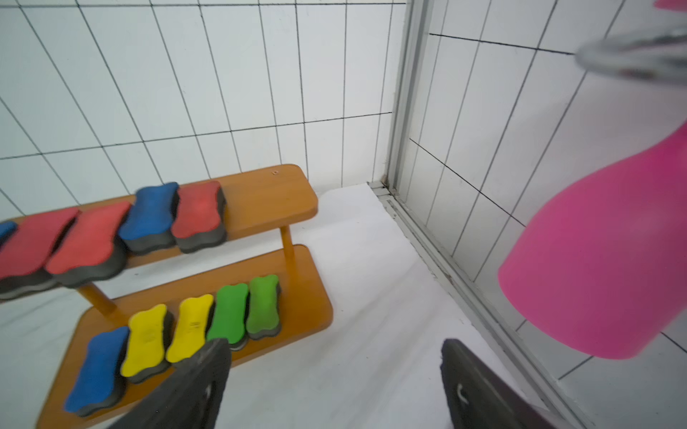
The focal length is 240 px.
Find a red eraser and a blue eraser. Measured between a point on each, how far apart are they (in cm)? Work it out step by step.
Red eraser: pixel (89, 246), depth ≈ 17.5 cm
Blue eraser: pixel (96, 394), depth ≈ 22.1 cm
Gap across the image ≈ 13.9 cm
Depth gap = 22.1 - 17.5 = 4.6 cm
Total distance = √(gap across the image² + depth gap²) = √(13.9² + 4.6²) = 14.6 cm
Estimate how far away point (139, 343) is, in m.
0.257
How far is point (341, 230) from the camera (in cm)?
43.8
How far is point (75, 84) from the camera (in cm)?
33.4
